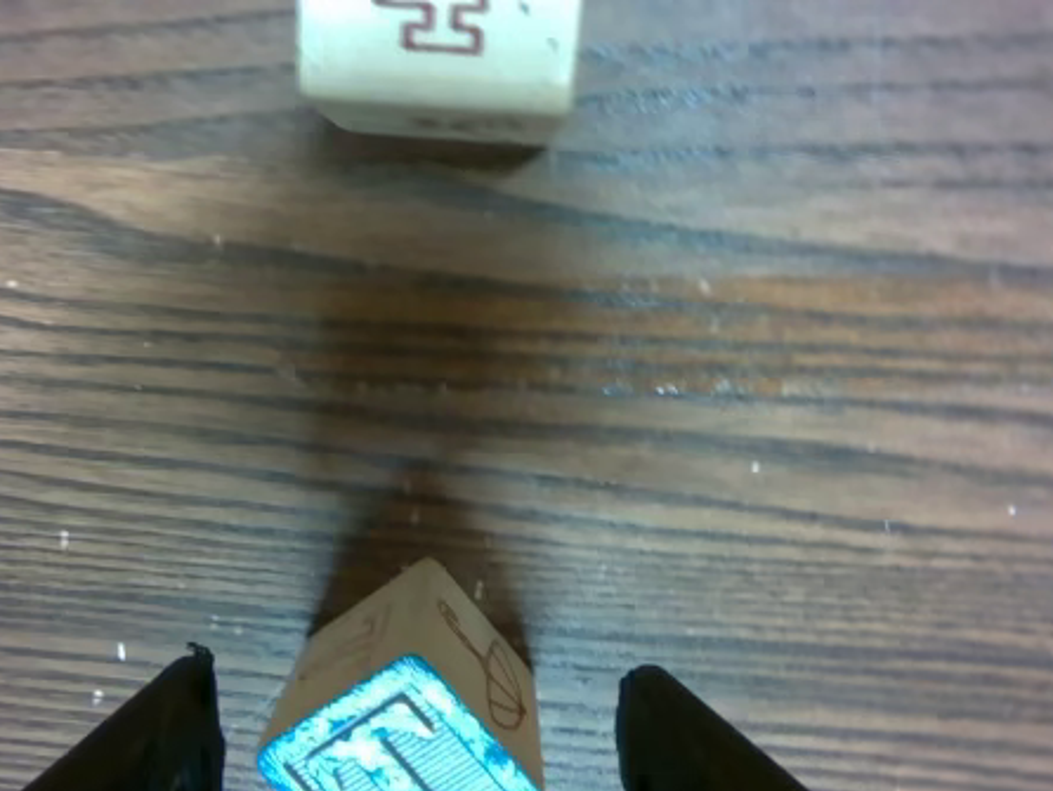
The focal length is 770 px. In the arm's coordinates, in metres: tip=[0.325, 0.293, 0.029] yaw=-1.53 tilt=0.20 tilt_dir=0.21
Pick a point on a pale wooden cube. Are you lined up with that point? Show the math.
Pale wooden cube: at (437, 69)
Spot straight below the gripper: (438, 684)
Offset right in the image: about -0.001 m
Offset up in the image: about 0.074 m
Image right, in the arm's axes = (cos(yaw), sin(yaw)) = (cos(-1.53), sin(-1.53)) = (0.041, -0.999)
Image up, in the arm's axes = (-sin(yaw), cos(yaw)) = (0.999, 0.041)
Move = offset right * image right + offset up * image up = -0.001 * (0.041, -0.999) + 0.074 * (0.999, 0.041) = (0.074, 0.004) m
Target = tip + move = (0.325, 0.293) + (0.074, 0.004) = (0.399, 0.297) m
Length of the move = sqrt(0.074^2 + 0.004^2) = 0.074 m
Lined up (within 0.02 m)? 0.074 >= 0.02, so no
